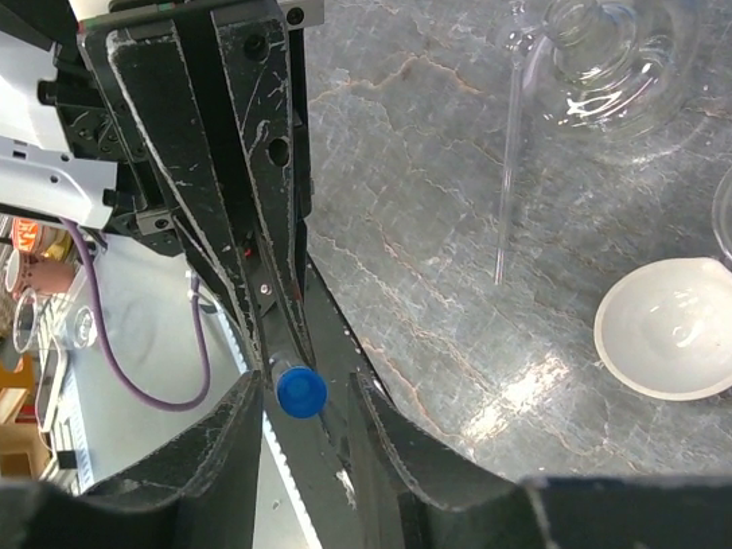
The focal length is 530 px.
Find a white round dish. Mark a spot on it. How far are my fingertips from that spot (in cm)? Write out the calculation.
Where the fingertips would meet: pixel (305, 384), depth ≈ 14.9 cm
White round dish: pixel (669, 330), depth ≈ 24.8 cm
Forward = object depth - fingertip depth = 24.8 - 14.9 = 9.9 cm
Right of the fingertips ≈ 17.2 cm
Down from the fingertips ≈ -1.1 cm
Distance = sqrt(forward^2 + right^2 + down^2) = sqrt(9.9^2 + 17.2^2 + (-1.1)^2) = 19.9 cm
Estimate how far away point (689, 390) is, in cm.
23.1
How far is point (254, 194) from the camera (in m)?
0.176
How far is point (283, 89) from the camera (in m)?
0.166
